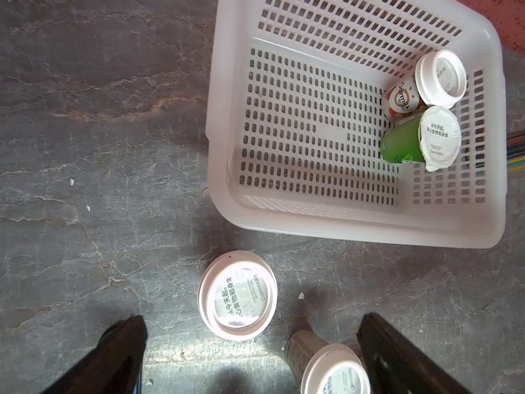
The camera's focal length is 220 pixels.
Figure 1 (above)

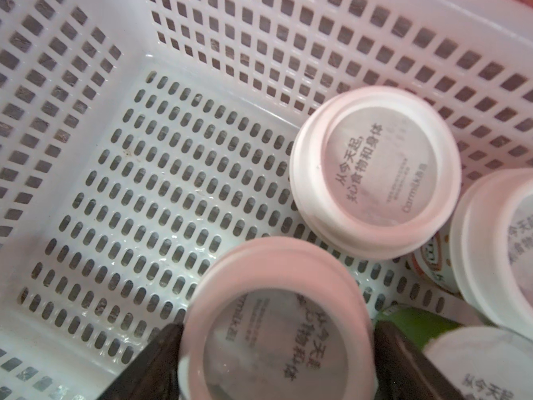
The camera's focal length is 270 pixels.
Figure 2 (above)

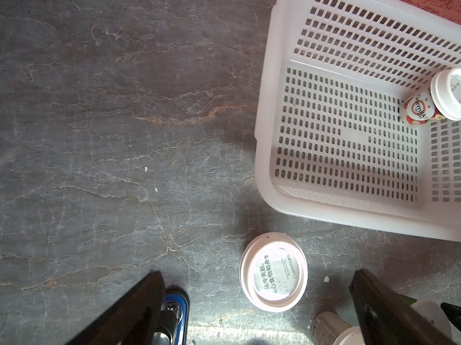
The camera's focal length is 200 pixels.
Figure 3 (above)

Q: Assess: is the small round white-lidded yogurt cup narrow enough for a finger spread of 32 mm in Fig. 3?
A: nope
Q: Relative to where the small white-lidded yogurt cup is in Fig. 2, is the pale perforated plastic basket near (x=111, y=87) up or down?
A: up
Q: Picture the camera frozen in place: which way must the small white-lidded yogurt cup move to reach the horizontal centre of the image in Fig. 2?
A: left
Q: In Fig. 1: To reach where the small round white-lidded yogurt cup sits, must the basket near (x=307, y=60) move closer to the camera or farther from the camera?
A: closer
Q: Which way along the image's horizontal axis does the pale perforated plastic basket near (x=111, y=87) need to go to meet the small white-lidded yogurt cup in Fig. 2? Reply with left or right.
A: right
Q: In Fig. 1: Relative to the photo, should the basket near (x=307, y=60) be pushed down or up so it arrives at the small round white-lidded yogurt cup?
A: down
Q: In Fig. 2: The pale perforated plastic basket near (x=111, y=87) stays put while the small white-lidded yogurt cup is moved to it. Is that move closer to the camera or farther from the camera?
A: farther
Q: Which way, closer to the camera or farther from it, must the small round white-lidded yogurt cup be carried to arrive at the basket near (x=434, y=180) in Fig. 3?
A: farther
